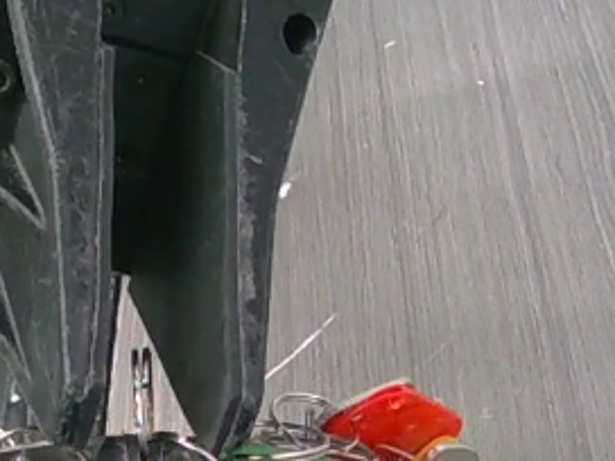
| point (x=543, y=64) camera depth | 54.6 centimeters |
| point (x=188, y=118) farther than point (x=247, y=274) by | 3.3 centimeters |
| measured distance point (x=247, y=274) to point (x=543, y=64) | 43.4 centimeters |
